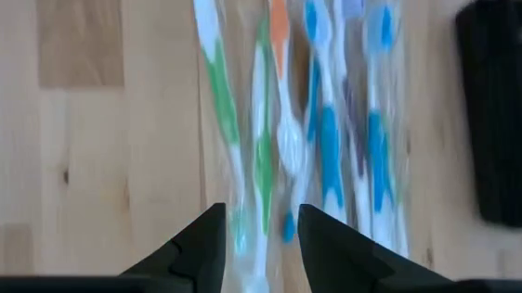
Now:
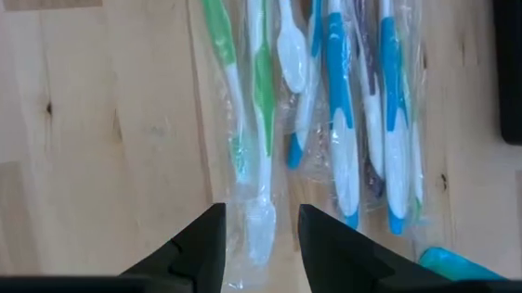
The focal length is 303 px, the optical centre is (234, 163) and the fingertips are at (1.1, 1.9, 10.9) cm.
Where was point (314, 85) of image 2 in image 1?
[309, 167]
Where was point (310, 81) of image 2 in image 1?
[305, 164]
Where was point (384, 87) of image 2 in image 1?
[371, 172]
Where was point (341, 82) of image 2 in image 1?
[333, 167]
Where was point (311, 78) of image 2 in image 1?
[306, 161]
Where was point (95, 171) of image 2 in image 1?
[101, 236]
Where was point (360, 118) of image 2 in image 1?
[350, 199]
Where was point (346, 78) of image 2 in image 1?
[338, 163]
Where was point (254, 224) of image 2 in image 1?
out of view
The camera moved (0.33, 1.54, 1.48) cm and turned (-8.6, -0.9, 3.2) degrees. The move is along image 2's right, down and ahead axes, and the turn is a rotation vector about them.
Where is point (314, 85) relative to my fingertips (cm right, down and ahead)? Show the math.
Same point in image 1: (309, 167)
Lens distortion: small
Without the rotation = (309, 167) rotated by (8.6, 0.9, -3.2) degrees = (314, 117)
Shift in y = 117 - 85 = 32 px
Pixels from centre = 117 - 163 = -46 px
Depth = (focal length × move down - pixels from centre × move ahead) / shift = (303 × 1.54 - (-46) × 1.48) / 32 = (466.62 - (-68.08)) / 32 = 534.7 / 32 = 16.7 cm
Right of the camera = (x - centre x) × depth / focal length = (314 - 234) × 16.7 / 303 = 4.4 cm
Down from the camera = (y - centre y) × depth / focal length = (85 - 163) × 16.7 / 303 = -4.3 cm
Offset = (right, down, depth) - fingertips = (4.4, -4.3, 16.7) - (1.1, 1.9, 10.9) = (3.3, -6.2, 5.8) cm
If I closed now, would that point be between the fingertips? no
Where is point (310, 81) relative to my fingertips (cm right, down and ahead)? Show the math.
Same point in image 1: (305, 164)
Lens distortion: small
Without the rotation = (305, 164) rotated by (8.6, 0.9, -3.2) degrees = (310, 114)
Shift in y = 114 - 81 = 33 px
Pixels from centre = 114 - 163 = -49 px
Depth = (focal length × move down - pixels from centre × move ahead) / shift = (303 × 1.54 - (-49) × 1.48) / 33 = (466.62 - (-72.52)) / 33 = 539.14 / 33 = 16.3 cm
Right of the camera = (x - centre x) × depth / focal length = (310 - 234) × 16.3 / 303 = 4.1 cm
Down from the camera = (y - centre y) × depth / focal length = (81 - 163) × 16.3 / 303 = -4.4 cm
Offset = (right, down, depth) - fingertips = (4.1, -4.4, 16.3) - (1.1, 1.9, 10.9) = (3.0, -6.3, 5.4) cm
If I closed now, would that point be between the fingertips? no
